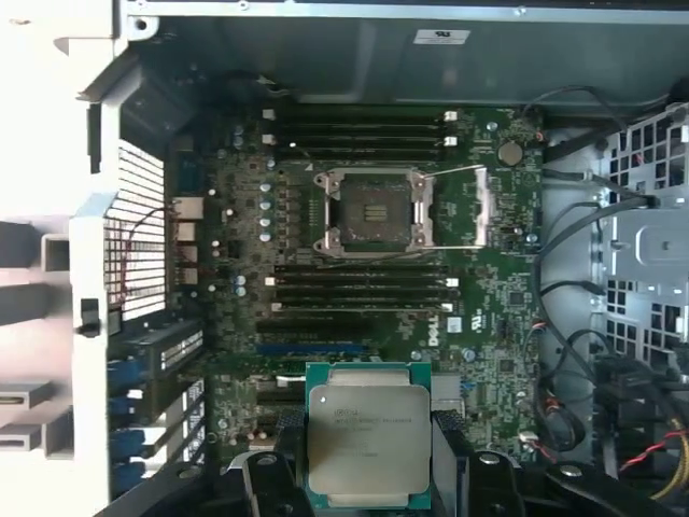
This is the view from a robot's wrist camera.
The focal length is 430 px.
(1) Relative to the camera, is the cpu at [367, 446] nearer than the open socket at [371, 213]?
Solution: Yes.
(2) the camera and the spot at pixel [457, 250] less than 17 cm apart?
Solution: No.
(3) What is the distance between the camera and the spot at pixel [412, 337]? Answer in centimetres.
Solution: 36.7 cm.
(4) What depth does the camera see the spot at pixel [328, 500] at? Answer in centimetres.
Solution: 14.6 cm.
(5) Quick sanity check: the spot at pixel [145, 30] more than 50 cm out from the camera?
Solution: No.
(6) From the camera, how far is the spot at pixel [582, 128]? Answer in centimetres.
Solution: 38.0 cm.
